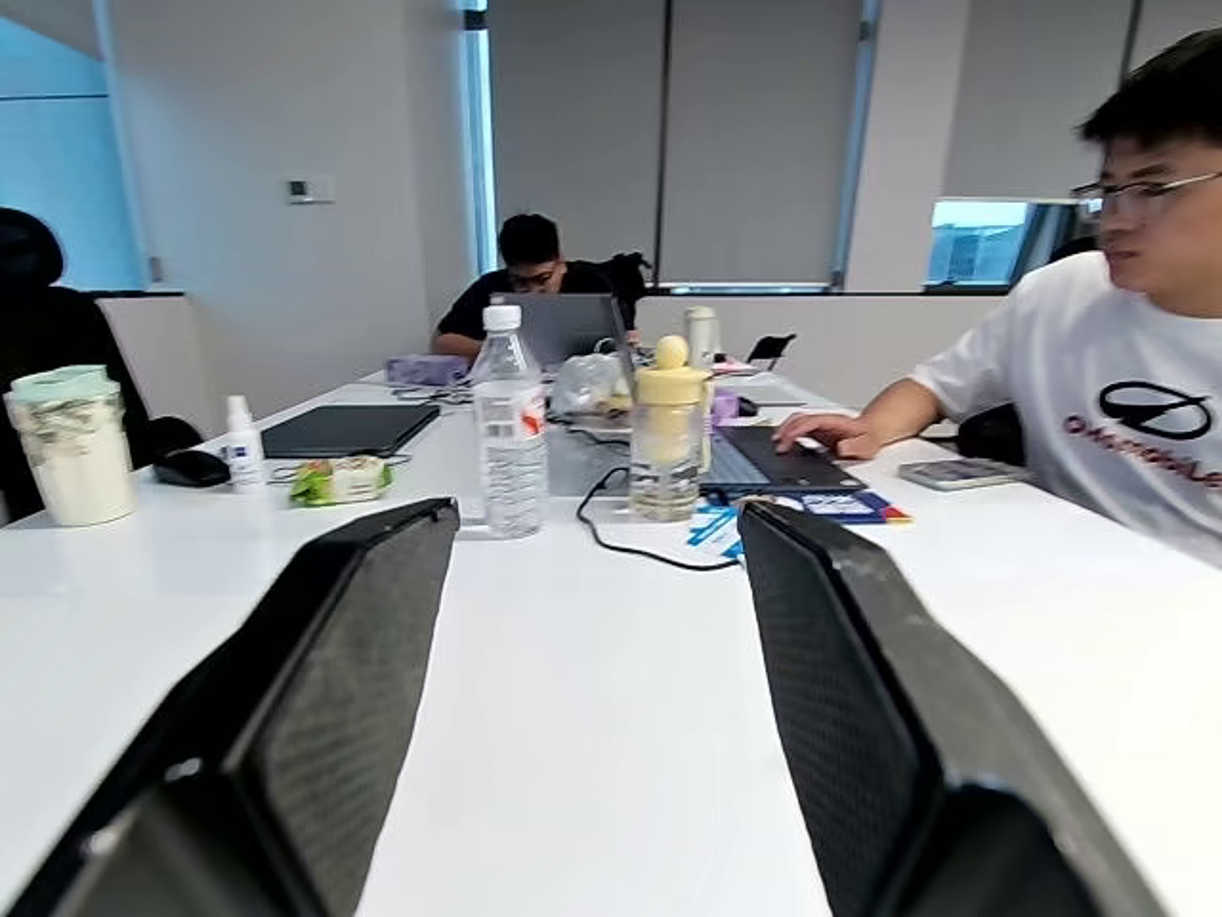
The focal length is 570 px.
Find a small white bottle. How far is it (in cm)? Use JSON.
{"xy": [243, 440], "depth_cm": 70.8}
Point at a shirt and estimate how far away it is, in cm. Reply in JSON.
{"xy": [1110, 377], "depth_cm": 76.0}
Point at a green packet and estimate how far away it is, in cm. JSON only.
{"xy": [329, 482], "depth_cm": 68.0}
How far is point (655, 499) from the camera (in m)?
0.643
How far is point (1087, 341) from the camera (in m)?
0.787
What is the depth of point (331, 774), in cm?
6.1
